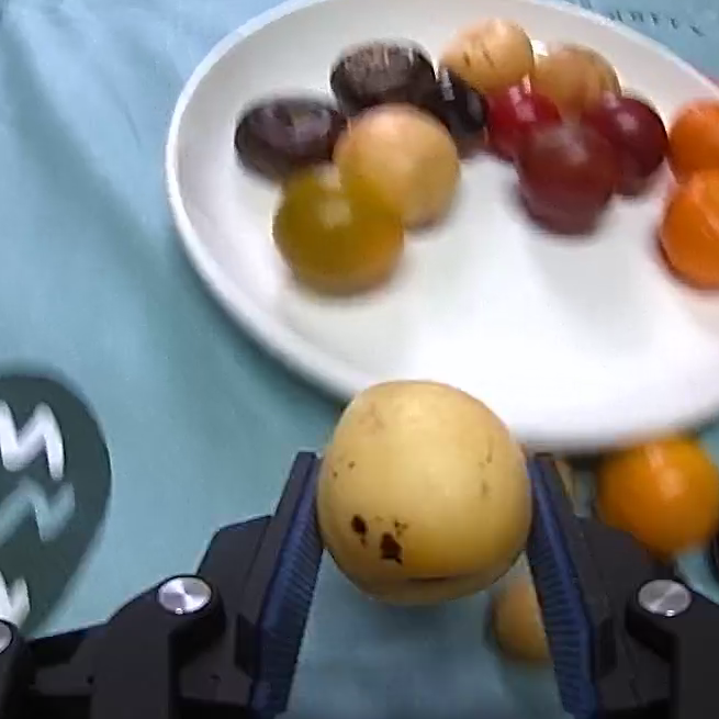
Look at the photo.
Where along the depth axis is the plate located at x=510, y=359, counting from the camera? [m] 0.22 m.
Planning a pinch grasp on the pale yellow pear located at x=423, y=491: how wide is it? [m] 0.03 m.
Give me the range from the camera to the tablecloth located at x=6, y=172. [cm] 25 cm.
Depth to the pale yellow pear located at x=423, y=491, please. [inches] 4 in.
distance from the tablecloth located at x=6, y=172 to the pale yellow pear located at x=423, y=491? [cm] 25 cm.
